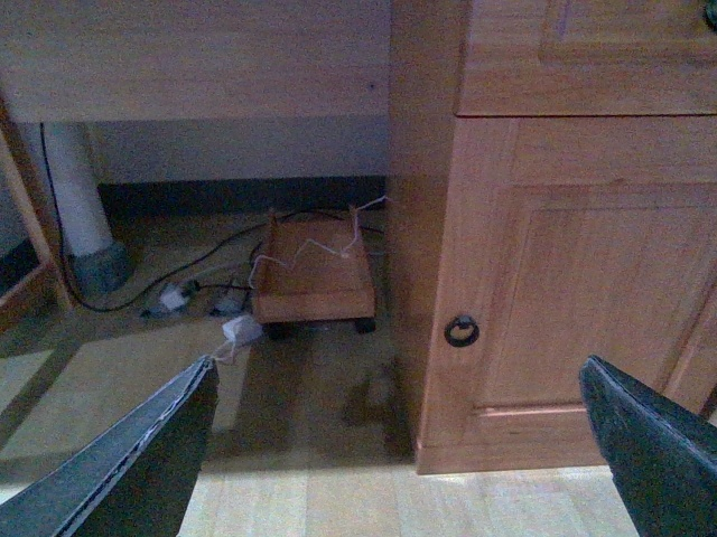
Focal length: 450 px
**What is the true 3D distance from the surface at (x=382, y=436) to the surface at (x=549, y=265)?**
41.4cm

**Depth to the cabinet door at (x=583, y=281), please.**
50.8cm

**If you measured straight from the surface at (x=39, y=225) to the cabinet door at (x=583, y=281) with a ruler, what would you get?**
108.3cm

